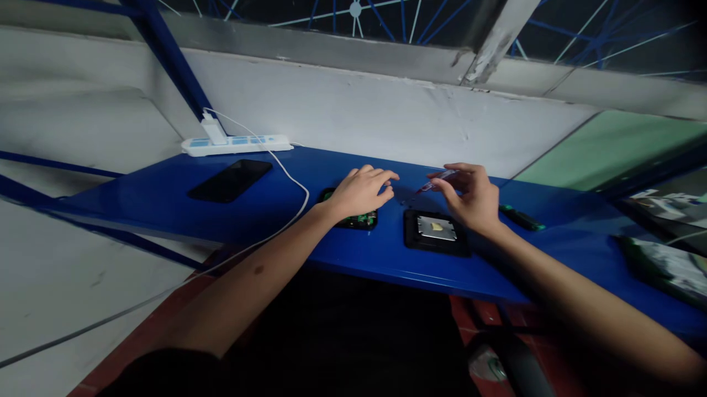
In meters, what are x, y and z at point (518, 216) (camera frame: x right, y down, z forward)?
(0.319, 0.053, 0.350)

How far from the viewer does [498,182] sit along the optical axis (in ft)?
1.766

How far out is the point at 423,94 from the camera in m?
0.367

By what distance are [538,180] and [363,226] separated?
0.559 m

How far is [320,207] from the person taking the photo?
25.0cm

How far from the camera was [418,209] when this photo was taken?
345 millimetres

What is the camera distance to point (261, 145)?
0.446 meters

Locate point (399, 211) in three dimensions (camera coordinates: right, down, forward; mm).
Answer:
(76, 38, 340)

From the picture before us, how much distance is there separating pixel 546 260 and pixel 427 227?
0.488 ft

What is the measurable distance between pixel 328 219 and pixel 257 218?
0.143 m

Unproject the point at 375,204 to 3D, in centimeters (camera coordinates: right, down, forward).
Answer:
(2.2, 1.8, 27.1)

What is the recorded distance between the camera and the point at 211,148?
41.7 centimetres

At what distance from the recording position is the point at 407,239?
28.3 cm

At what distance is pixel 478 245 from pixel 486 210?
3.67 inches

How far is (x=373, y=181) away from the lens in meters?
0.266

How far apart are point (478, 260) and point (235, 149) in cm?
59.1

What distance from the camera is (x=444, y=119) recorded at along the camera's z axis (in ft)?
1.327
